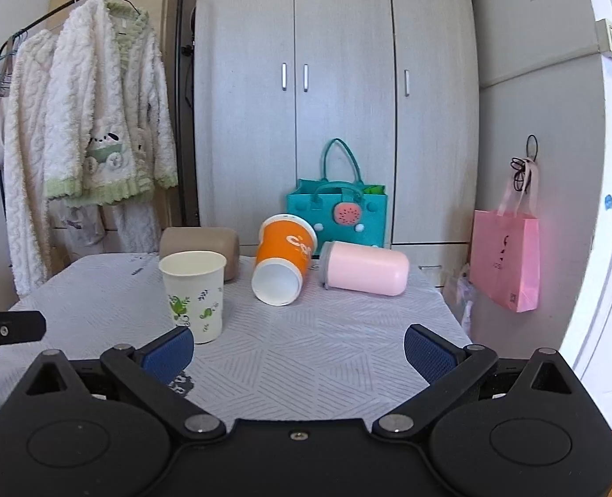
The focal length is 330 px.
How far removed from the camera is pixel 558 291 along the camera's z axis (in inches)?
26.28

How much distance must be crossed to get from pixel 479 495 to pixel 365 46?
4.019 ft

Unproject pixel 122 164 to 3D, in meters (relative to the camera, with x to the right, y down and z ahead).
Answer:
(-0.511, -0.238, 0.794)

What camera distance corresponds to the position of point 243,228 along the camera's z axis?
117.4 cm

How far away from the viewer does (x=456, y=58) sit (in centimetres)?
100.1

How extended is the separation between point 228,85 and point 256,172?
0.332 metres

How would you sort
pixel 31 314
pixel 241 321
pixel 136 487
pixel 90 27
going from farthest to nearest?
pixel 90 27 > pixel 241 321 > pixel 31 314 > pixel 136 487

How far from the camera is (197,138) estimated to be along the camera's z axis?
3.496ft

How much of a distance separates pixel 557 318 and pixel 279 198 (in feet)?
3.174

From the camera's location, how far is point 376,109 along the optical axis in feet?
3.481

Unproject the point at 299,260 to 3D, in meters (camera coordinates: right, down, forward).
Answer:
(-0.008, 0.015, 0.408)

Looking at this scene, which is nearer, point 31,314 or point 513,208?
point 31,314

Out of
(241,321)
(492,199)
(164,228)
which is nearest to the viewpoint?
(241,321)

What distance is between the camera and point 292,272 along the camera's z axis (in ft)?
1.251

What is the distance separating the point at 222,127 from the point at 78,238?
0.850m

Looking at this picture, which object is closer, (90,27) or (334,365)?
(334,365)

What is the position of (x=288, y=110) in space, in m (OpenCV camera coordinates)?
(-0.058, -0.471, 1.053)

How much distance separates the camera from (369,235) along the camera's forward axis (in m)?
0.990

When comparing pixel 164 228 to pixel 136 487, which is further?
pixel 164 228

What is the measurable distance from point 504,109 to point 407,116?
0.369m

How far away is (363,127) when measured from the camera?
1.082 m

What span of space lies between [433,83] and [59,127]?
1.204 m

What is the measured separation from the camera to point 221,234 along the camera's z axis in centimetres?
44.2
